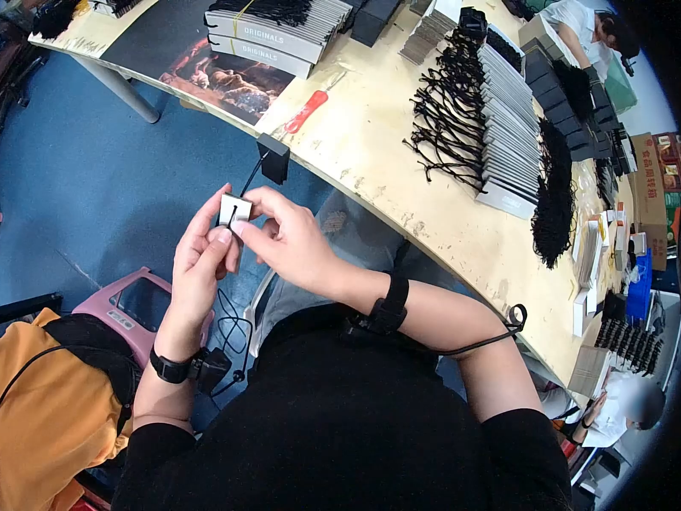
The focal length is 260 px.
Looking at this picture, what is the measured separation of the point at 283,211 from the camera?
0.237 meters

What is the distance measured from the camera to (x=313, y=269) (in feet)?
0.798

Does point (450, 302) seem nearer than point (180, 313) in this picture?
No

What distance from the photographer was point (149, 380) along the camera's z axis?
0.240 metres

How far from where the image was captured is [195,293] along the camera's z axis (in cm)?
21.6

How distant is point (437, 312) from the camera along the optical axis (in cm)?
25.1

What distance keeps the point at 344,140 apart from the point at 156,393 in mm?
383

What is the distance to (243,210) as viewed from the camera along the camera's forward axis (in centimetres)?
24.6

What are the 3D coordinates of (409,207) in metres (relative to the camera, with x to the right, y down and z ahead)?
(0.078, -0.053, 0.283)

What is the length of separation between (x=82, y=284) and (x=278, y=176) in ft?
3.845

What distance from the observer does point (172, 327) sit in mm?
223

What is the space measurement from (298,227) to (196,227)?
103 millimetres

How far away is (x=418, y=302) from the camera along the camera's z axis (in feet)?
0.838

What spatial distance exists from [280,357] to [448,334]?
250 mm

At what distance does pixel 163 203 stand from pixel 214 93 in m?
0.826

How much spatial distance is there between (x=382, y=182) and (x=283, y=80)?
6.32 inches

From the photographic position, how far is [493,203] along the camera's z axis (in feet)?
1.001

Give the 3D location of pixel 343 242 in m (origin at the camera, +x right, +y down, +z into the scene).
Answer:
(0.006, -0.020, 0.416)

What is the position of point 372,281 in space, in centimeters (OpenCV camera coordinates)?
(3.2, 2.6, 26.1)
